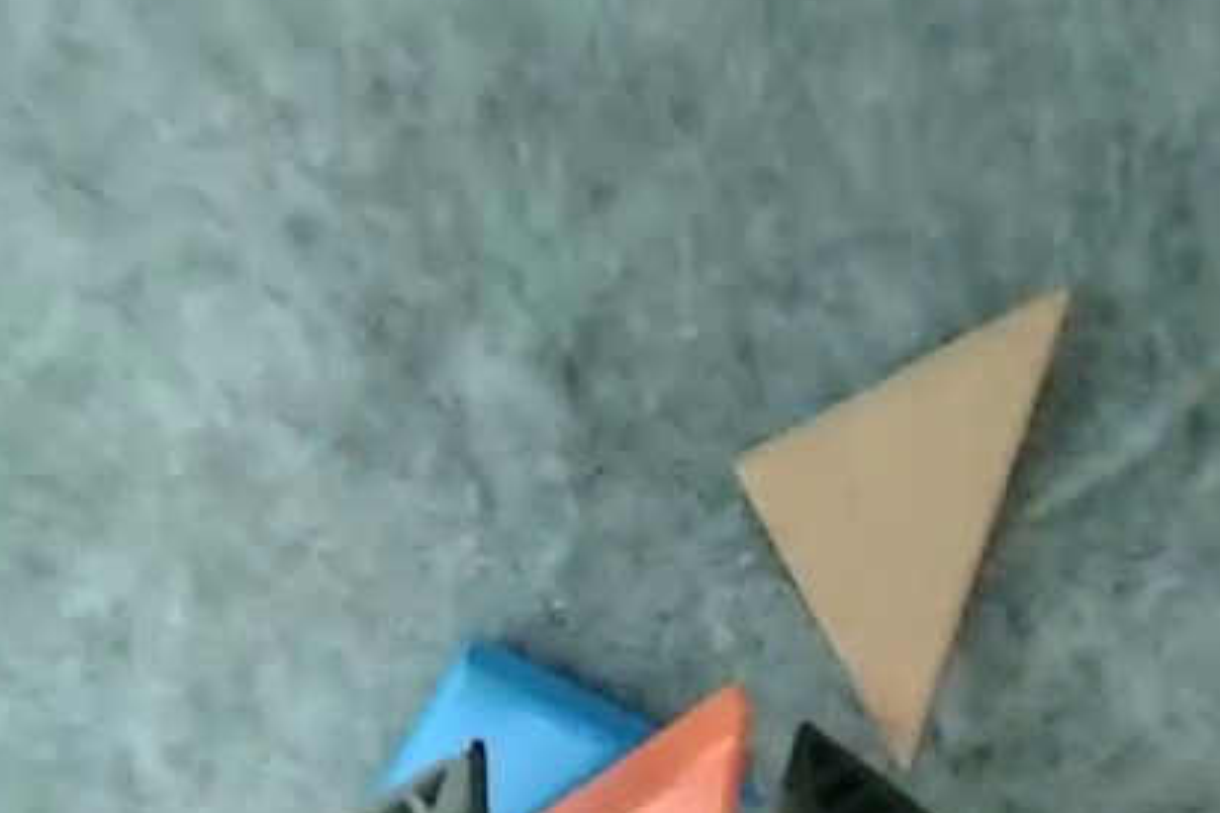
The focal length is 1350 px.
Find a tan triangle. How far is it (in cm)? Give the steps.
Position in the image: (909, 499)
Endpoints: (756, 447), (996, 532)
Span in the image = √((996 − 756)² + (532 − 447)²) = 255 px
Physical span ≈ 2.4 cm
Depth = focal length × physical span / span in the image = 1350 × 2.4 / 255 = 12.7 cm
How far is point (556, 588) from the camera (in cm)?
13.4
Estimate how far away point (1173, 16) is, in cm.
12.0
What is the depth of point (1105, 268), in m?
0.125
